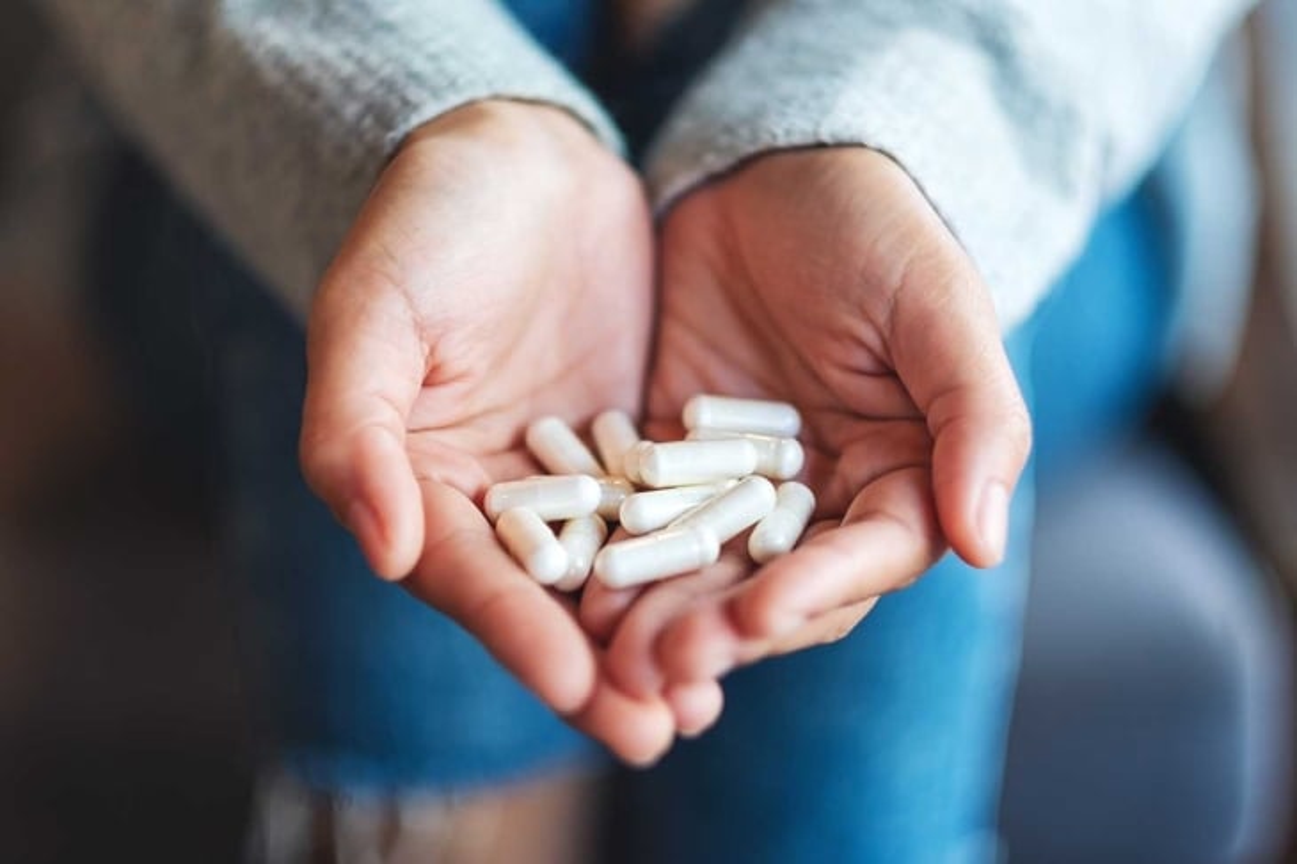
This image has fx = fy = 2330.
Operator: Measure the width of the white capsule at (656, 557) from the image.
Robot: ~0.007 m
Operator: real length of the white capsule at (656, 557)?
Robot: ~0.020 m
